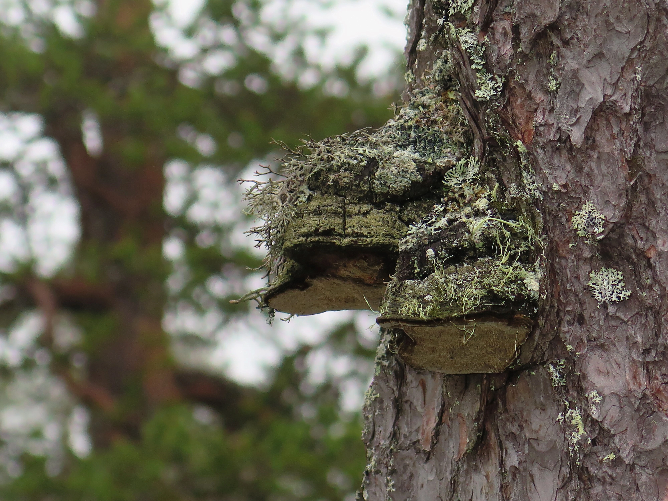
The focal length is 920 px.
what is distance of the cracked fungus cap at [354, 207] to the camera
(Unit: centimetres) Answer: 45.6cm
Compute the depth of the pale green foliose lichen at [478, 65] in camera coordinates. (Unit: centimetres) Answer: 42.8cm
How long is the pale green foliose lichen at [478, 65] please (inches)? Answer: 1.4in
